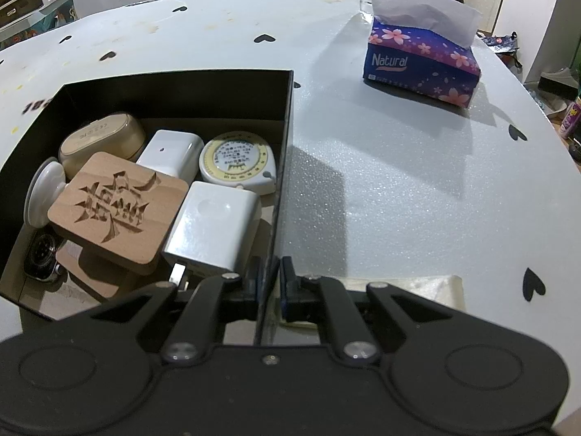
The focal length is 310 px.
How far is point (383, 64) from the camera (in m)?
0.263
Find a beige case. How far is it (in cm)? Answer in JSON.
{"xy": [103, 139], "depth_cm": 19.7}
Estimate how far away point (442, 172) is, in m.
0.217
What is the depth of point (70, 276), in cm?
17.3
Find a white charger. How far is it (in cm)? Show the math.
Position in the image: (214, 227)
Edge pixels: (177, 215), (253, 242)
Apparent span = √((253 − 177)² + (242 − 215)²) = 81 px
Real span ≈ 4.6 cm
Depth = focal length × real span / apparent span = 310 × 4.6 / 81 = 17.6 cm
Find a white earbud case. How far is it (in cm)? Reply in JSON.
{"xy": [171, 152], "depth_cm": 20.0}
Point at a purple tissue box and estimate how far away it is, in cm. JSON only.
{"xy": [422, 68], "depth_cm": 24.8}
